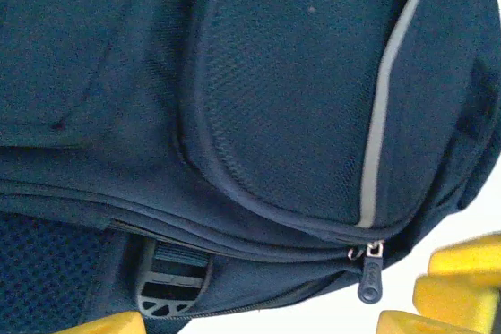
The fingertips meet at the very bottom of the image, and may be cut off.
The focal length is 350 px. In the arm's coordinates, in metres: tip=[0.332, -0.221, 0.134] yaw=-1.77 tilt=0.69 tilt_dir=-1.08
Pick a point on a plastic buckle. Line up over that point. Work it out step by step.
Plastic buckle: at (172, 284)
Where the gripper would land: (181, 280)
Gap right in the picture ≈ -0.004 m
Gap up in the picture ≈ -0.002 m
Picture right, in the arm's axes = (cos(yaw), sin(yaw)) = (cos(-1.77), sin(-1.77)) = (-0.198, -0.980)
Picture up, in the arm's axes = (-sin(yaw), cos(yaw)) = (0.980, -0.198)
Move = gap right × picture right + gap up × picture up = -0.004 × (-0.198, -0.980) + (-0.002) × (0.980, -0.198) = (-0.001, 0.004) m
Goal = tip + move = (0.332, -0.221) + (-0.001, 0.004) = (0.331, -0.217) m
Distance to move = √((-0.001)² + 0.004²) = 0.004 m
Lined up to begin with (within 0.02 m)? 0.004 < 0.02, so yes
